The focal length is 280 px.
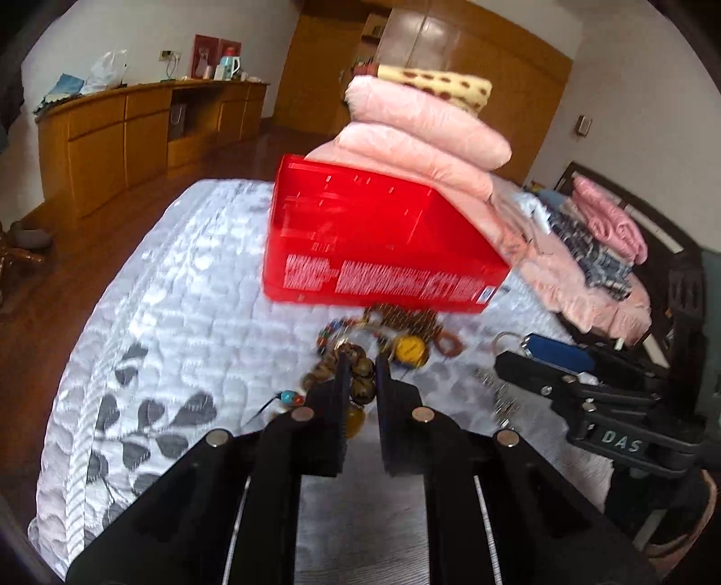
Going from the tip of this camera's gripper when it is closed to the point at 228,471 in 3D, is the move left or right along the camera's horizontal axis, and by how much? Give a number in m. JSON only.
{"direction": "left", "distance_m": 0.035}

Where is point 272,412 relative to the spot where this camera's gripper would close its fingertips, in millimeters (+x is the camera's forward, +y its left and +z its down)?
(28, 57, 39)

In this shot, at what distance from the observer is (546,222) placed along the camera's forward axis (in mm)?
1008

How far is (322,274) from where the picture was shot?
0.219 m

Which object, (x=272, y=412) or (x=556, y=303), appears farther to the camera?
(x=556, y=303)

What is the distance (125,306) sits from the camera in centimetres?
16.9

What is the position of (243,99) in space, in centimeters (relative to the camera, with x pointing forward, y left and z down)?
(182.3, 105.1, -173.9)

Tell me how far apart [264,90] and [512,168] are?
3078mm

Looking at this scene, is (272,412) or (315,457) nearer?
(315,457)

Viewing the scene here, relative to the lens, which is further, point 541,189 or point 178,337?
point 541,189

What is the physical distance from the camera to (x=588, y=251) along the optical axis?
0.858 meters

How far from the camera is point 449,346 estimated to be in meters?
0.249

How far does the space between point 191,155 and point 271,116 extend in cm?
247.3

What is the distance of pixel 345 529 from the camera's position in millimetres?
113

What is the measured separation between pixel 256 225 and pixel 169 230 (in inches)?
4.33

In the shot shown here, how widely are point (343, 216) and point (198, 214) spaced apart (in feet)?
0.666

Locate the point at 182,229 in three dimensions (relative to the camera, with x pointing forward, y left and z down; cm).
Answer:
(26.3, 20.6, -7.6)

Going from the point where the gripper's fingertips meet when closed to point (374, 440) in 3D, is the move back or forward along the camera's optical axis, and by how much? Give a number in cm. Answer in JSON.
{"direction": "forward", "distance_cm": 3.3}

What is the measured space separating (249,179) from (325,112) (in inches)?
96.31

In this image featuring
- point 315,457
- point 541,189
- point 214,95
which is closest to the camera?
point 315,457

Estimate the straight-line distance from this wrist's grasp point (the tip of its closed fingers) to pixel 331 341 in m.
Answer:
0.085

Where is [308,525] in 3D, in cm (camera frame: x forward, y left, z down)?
(11.0, 3.0, 12.5)

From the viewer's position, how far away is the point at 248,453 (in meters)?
0.066

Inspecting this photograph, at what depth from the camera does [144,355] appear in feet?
0.491

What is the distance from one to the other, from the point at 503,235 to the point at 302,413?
942mm

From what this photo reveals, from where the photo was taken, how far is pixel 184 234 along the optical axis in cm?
25.9

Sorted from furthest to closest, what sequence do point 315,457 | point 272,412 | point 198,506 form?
point 272,412 → point 315,457 → point 198,506
